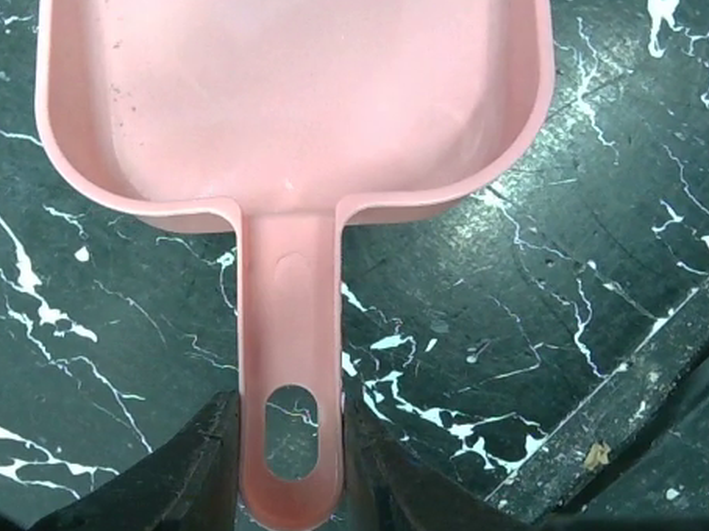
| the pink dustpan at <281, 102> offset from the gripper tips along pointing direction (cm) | 7.1 |
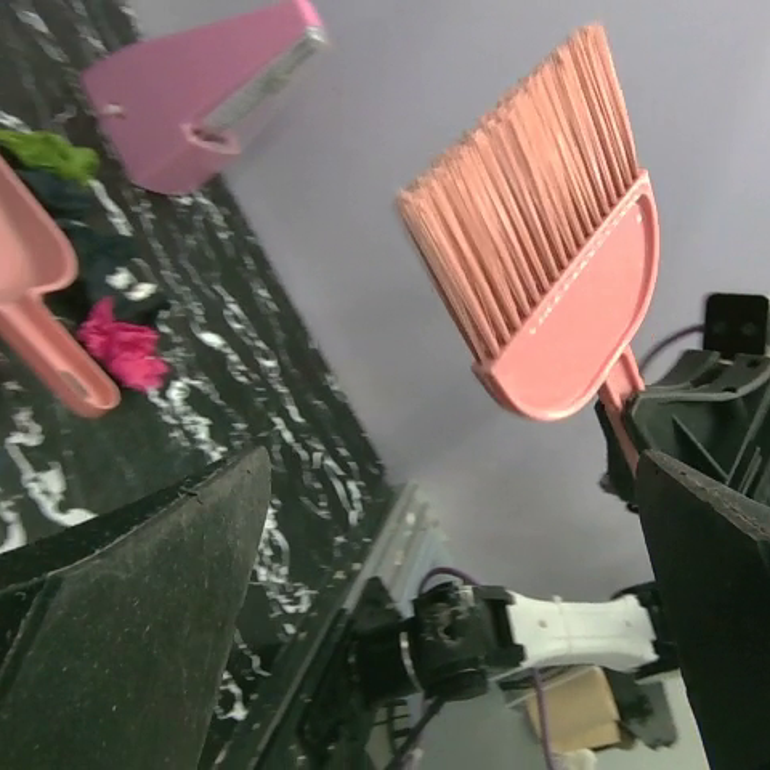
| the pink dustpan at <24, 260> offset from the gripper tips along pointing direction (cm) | 22.9 |
